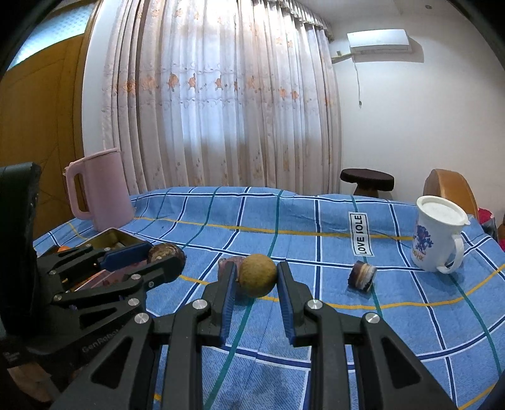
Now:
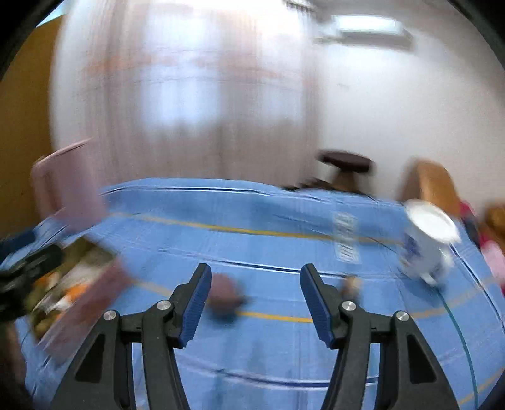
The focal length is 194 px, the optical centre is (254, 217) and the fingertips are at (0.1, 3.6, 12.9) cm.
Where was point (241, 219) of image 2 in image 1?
[261, 220]
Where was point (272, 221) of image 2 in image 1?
[291, 221]
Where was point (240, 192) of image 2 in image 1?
[260, 196]
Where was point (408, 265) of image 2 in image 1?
[422, 257]
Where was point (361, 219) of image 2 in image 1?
[375, 218]
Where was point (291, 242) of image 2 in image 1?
[309, 239]
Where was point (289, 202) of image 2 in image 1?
[306, 204]
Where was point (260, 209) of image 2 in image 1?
[279, 210]
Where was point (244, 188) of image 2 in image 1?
[264, 193]
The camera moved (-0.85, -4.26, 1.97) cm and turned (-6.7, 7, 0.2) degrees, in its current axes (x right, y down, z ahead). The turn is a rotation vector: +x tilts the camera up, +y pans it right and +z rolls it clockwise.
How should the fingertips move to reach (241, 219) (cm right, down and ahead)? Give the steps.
Match in image 1: (261, 220)
Lens distortion: small
With the camera's turn undone = (261, 220) rotated by (6.7, -7, -0.2) degrees = (237, 197)
Shift in y = 197 - 219 = -22 px
Pixels from centre = 197 - 217 = -20 px
Depth = (focal length · move down - pixels from centre · move ahead) / shift = (194 · (-4.26) - (-20) · 1.97) / (-22) = (-826.44 - (-39.4)) / (-22) = -787.04 / (-22) = 35.8 cm
Right of the camera ≈ -2.5 cm
Down from the camera ≈ 0.5 cm
Offset = (right, down, depth) - fingertips = (-2.5, 0.5, 35.8) - (0.1, 3.6, 12.9) = (-2.6, -3.1, 22.9) cm
Between the fingers? no
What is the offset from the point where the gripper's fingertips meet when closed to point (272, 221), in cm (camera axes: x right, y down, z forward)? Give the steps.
Match in image 1: (291, 221)
Lens distortion: small
With the camera's turn undone = (291, 221) rotated by (6.7, -7, -0.2) degrees = (267, 198)
Shift in y = 198 - 221 = -23 px
Pixels from centre = 198 - 217 = -19 px
Depth = (focal length · move down - pixels from centre · move ahead) / shift = (194 · (-4.26) - (-19) · 1.97) / (-23) = (-826.44 - (-37.43)) / (-23) = -789.01 / (-23) = 34.3 cm
Right of the camera = (x - centre x) · depth / focal length = (272 - 254) · 34.3 / 194 = 3.2 cm
Down from the camera = (y - centre y) · depth / focal length = (221 - 217) · 34.3 / 194 = 0.7 cm
Offset = (right, down, depth) - fingertips = (3.2, 0.7, 34.3) - (0.1, 3.6, 12.9) = (3.1, -2.9, 21.4) cm
Between the fingers? no
